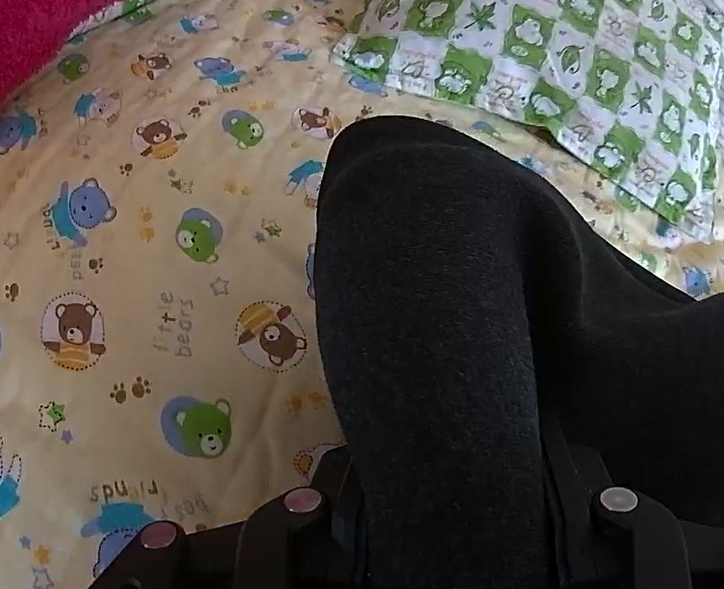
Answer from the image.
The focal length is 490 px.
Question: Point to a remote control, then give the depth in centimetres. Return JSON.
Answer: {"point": null, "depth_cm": null}

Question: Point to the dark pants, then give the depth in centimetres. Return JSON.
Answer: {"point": [440, 382], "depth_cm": 9}

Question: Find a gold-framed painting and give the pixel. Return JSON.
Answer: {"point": null}

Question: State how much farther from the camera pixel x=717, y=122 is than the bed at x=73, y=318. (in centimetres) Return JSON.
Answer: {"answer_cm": 18}

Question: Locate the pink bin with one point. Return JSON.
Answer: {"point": null}

